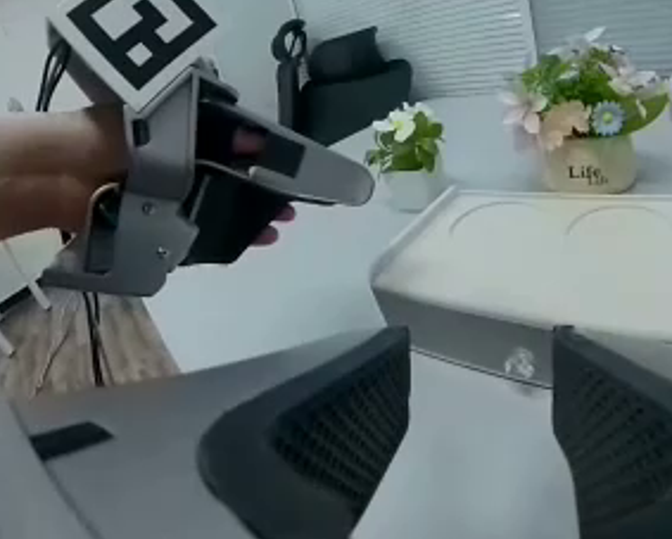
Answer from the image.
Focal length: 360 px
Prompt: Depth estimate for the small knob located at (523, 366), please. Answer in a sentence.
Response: The depth of the small knob located at (523, 366) is 21 cm.

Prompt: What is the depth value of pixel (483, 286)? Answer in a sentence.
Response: The distance from the camera to pixel (483, 286) is 23 cm.

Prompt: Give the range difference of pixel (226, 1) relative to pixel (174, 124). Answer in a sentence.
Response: The extra depth of pixel (226, 1) over pixel (174, 124) is 168 cm.

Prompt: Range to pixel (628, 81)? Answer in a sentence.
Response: The camera is separated from pixel (628, 81) by 24 cm.

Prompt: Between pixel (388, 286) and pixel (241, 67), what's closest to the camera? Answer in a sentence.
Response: Of pixel (388, 286) and pixel (241, 67), the lower depth value goes to pixel (388, 286).

